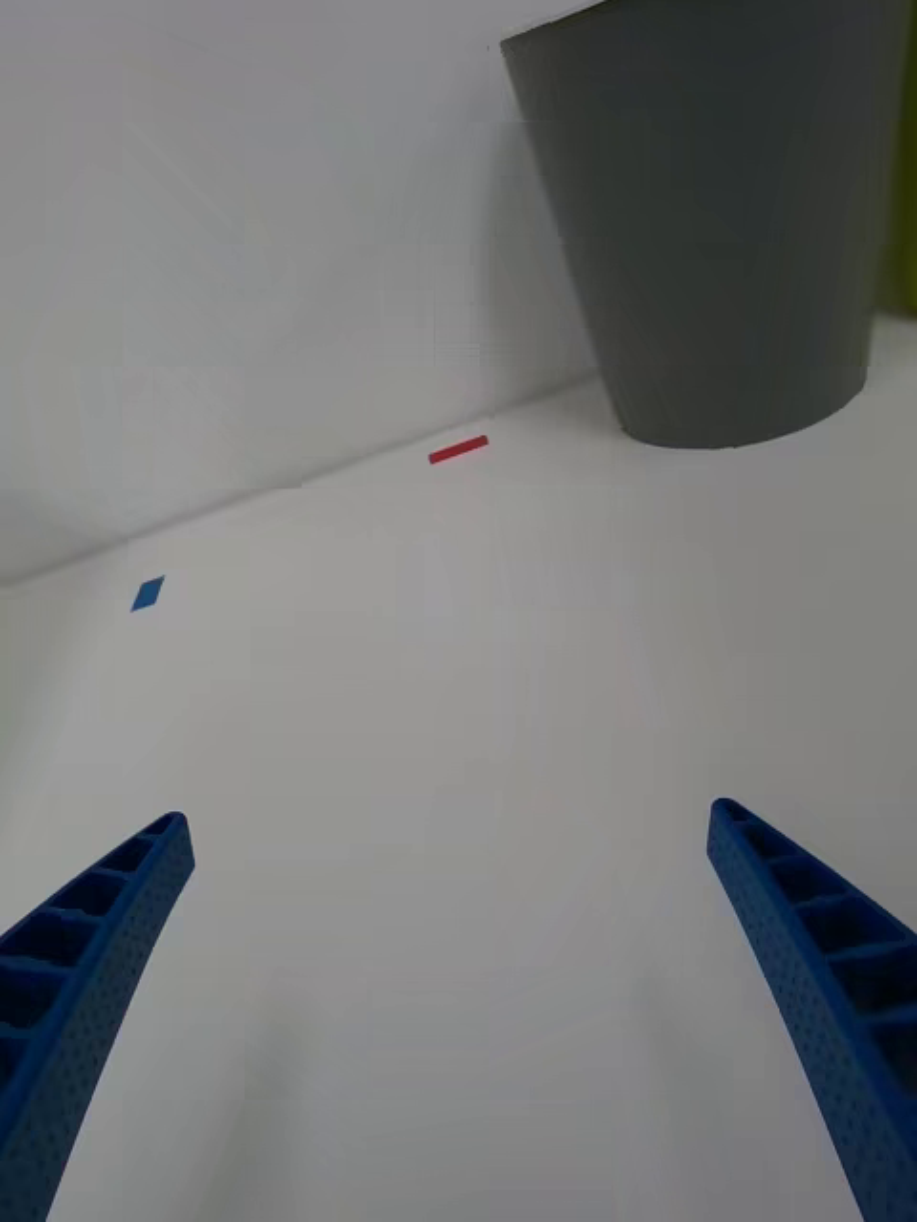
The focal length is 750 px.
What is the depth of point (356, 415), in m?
0.579
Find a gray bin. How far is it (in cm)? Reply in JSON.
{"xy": [736, 210], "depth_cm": 35.6}
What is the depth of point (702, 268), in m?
0.378
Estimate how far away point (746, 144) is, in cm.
33.6
